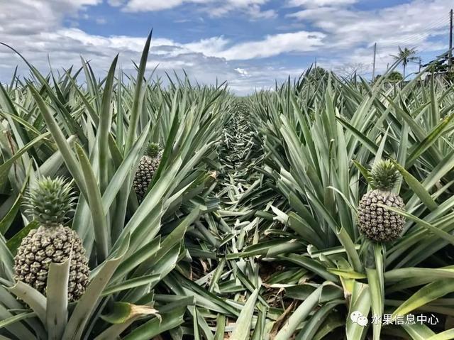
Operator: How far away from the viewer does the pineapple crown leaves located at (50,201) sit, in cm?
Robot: 87.2
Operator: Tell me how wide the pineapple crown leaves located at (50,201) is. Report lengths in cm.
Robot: 8.9
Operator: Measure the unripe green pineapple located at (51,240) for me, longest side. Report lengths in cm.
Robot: 23.1
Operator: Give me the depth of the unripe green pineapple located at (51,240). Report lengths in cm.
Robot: 89.4
